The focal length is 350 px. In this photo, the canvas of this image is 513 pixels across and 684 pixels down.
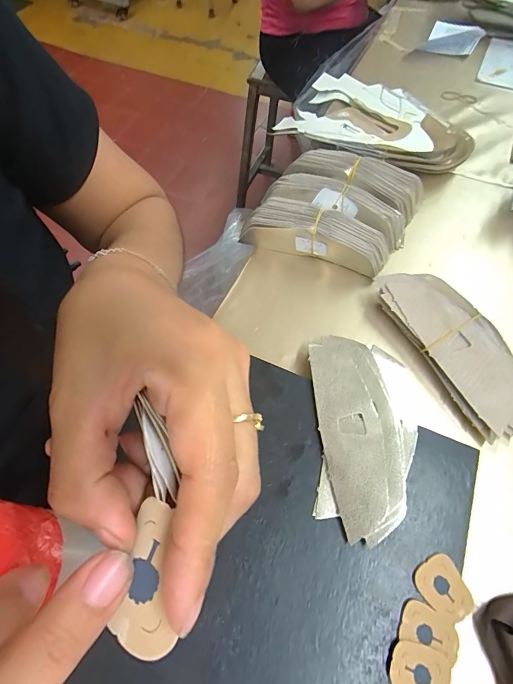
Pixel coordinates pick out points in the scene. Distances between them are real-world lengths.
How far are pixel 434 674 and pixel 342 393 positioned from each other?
7.75 inches

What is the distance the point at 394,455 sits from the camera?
0.969 feet

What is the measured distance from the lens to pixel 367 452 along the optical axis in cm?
29.8

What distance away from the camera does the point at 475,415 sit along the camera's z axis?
1.090ft

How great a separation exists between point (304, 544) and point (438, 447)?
142mm

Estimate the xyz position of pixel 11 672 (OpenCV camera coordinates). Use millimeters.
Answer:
(-60, 81, 89)

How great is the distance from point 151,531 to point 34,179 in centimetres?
22.0

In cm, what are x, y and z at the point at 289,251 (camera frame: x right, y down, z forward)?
(4.0, -11.4, 42.9)

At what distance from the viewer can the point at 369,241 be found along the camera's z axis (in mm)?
390

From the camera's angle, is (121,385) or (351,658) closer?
(121,385)

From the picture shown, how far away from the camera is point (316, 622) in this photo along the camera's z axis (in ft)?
0.869

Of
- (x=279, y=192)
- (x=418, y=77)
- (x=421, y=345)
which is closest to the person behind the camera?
(x=421, y=345)

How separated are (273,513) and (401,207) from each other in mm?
370

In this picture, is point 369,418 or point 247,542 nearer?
point 247,542

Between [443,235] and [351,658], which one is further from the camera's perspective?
[443,235]

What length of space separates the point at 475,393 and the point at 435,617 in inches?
7.11

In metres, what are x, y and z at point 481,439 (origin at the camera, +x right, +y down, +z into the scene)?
(0.211, 0.090, 0.337)

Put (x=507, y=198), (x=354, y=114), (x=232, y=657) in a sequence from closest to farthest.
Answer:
(x=232, y=657) < (x=507, y=198) < (x=354, y=114)

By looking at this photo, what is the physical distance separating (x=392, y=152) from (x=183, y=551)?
1.756 feet

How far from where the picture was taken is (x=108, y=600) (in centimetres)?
10.4

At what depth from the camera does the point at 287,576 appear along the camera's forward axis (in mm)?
276

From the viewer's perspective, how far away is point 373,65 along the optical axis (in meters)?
0.736

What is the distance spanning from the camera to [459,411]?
0.347 meters
